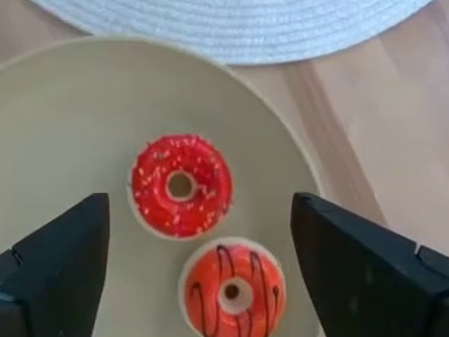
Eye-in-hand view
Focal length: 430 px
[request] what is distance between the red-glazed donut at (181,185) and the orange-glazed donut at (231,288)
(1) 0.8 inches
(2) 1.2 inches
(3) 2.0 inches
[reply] 3
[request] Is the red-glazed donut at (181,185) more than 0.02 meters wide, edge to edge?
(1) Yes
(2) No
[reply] 1
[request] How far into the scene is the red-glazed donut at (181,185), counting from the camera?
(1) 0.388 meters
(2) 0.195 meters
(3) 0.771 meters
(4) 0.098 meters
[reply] 2
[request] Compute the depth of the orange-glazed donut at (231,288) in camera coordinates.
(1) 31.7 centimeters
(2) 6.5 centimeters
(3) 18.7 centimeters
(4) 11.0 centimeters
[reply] 3
